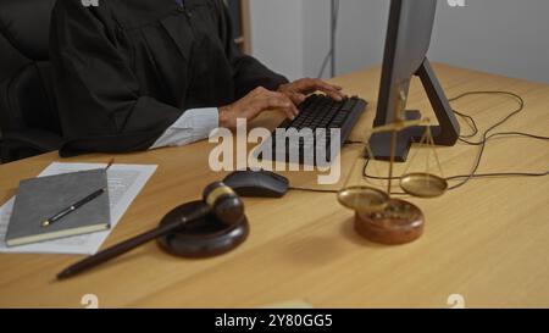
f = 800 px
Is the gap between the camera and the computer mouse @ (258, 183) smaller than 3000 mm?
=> yes
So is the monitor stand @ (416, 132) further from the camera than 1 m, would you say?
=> yes
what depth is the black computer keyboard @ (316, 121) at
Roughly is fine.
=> 190 cm, roughly.
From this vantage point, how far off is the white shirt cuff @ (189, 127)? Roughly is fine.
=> It's 188 cm away.
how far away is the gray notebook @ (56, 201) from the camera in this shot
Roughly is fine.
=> Roughly 158 cm from the viewpoint.
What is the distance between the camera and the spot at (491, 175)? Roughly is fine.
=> The camera is 171 cm from the spot at (491, 175).
